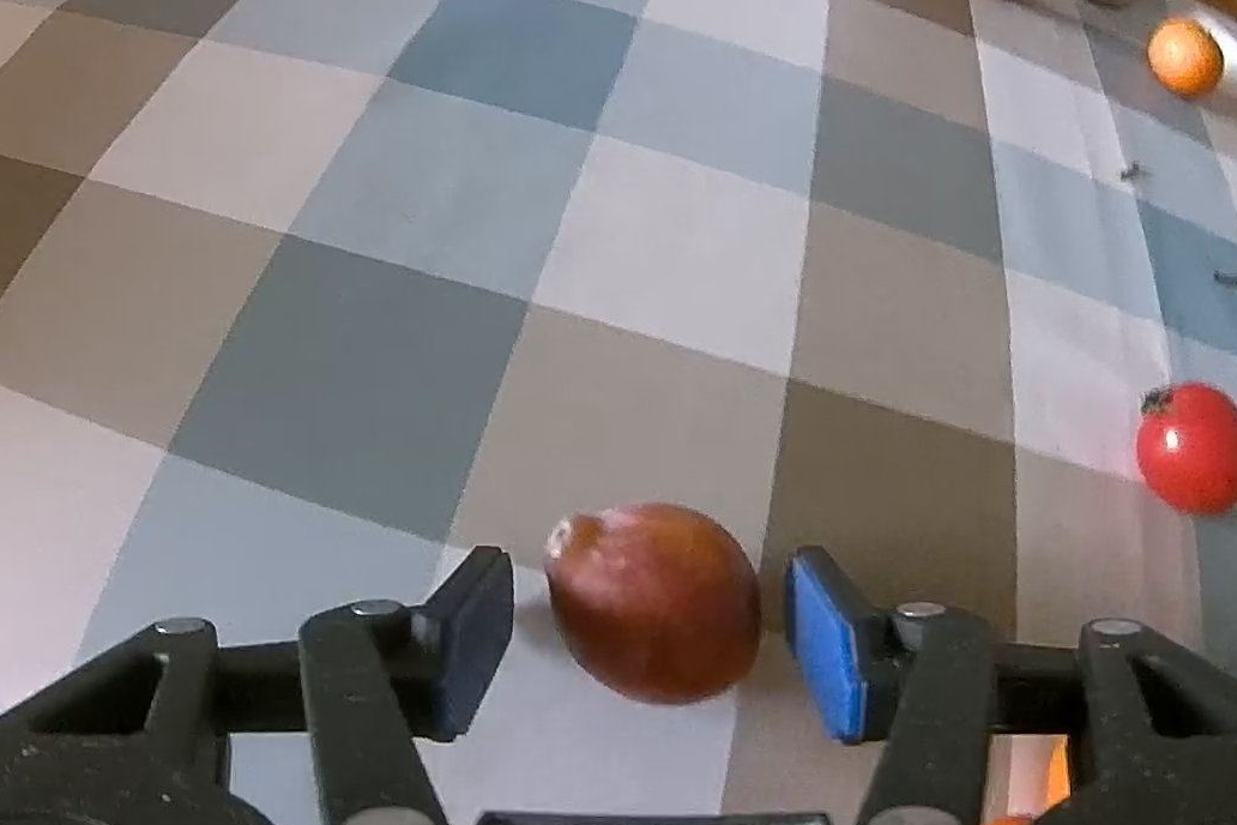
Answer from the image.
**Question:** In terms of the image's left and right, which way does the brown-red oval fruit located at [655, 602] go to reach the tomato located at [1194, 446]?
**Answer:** Right

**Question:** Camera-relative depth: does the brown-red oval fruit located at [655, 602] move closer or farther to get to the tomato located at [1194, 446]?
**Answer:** Farther

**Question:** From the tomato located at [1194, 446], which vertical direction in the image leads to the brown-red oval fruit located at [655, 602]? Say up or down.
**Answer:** Down

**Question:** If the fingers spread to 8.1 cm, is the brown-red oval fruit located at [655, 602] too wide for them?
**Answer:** No

